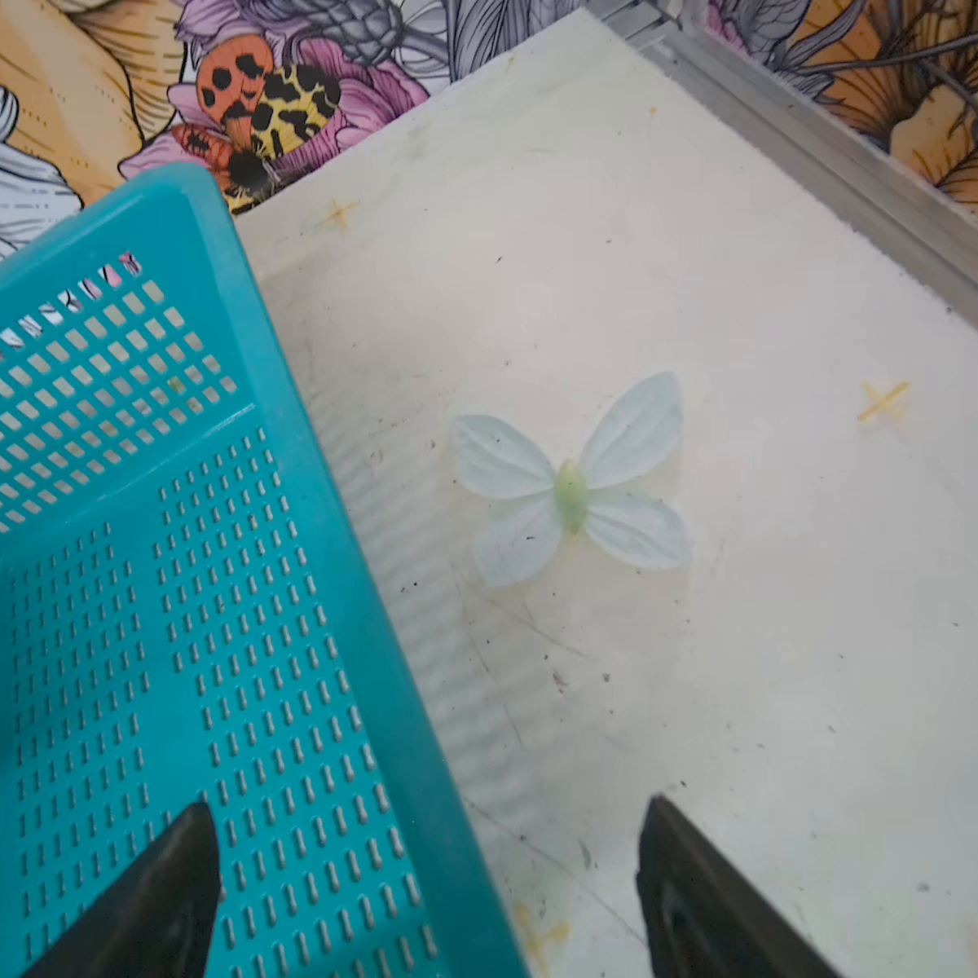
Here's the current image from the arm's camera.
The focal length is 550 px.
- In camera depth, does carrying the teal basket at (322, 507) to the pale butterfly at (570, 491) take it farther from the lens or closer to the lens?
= farther
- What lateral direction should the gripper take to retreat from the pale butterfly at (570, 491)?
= left
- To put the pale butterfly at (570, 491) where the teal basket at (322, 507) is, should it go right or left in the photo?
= left
